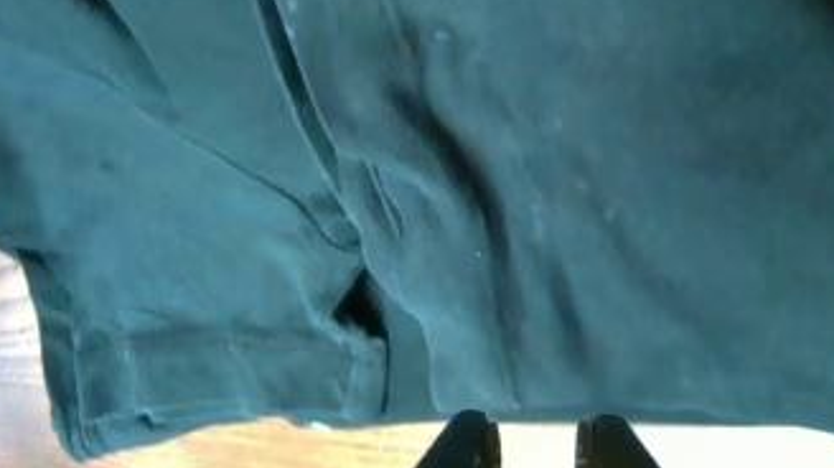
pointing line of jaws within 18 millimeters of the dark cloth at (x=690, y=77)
no
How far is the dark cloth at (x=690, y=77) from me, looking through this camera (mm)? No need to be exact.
157 millimeters
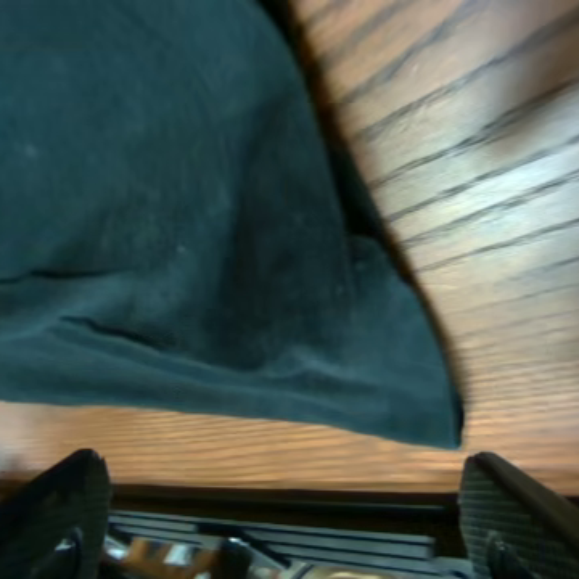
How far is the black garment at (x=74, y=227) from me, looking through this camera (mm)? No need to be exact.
157 millimeters
